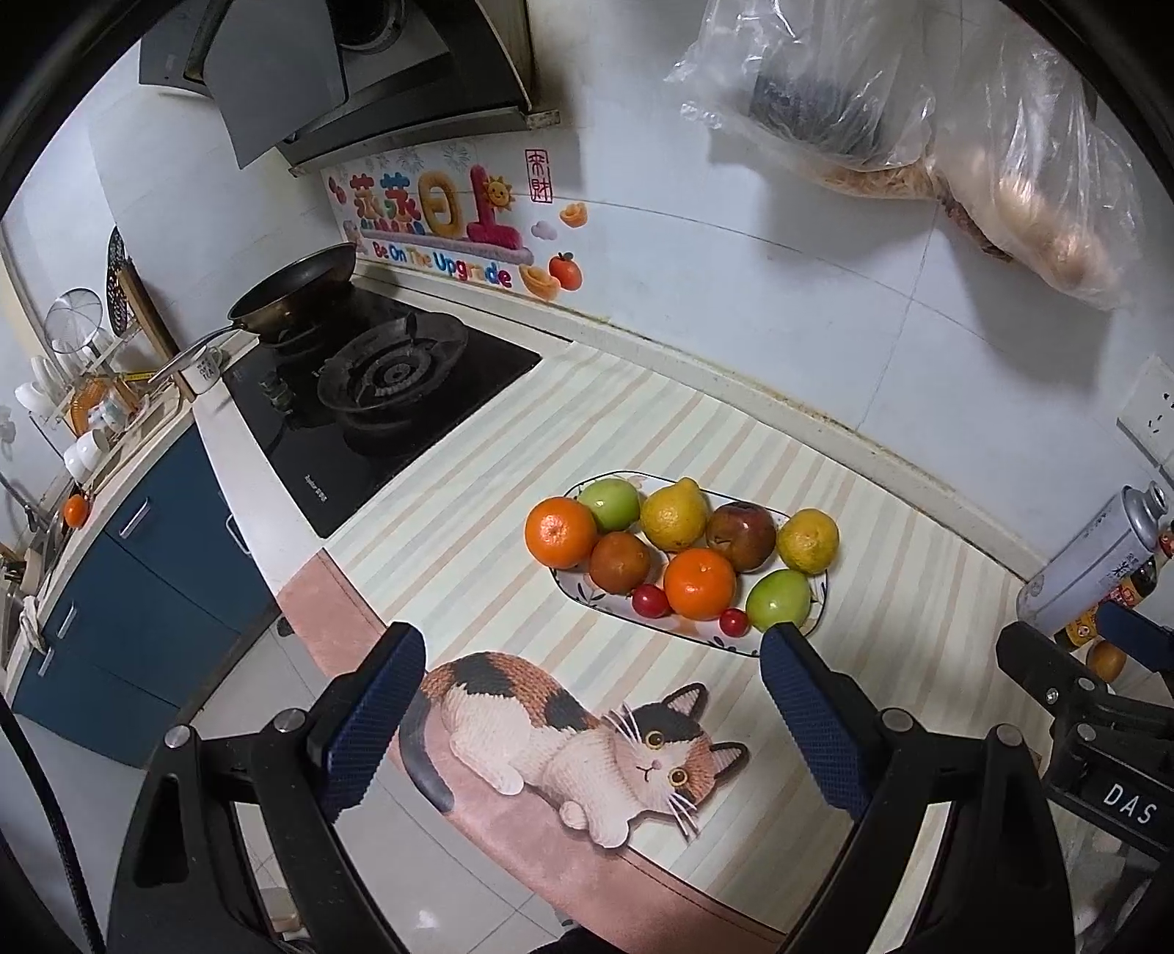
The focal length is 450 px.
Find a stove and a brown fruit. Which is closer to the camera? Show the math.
Stove: pixel (344, 398), depth ≈ 59.3 cm
Brown fruit: pixel (621, 561), depth ≈ 37.7 cm
Compare the depths: 37.7 < 59.3
Closer: brown fruit
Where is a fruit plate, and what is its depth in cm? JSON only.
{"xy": [577, 584], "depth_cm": 41.2}
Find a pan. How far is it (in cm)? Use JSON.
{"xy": [295, 293], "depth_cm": 62.3}
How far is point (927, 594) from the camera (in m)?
0.38
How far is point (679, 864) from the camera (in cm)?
26.7
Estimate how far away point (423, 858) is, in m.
0.81
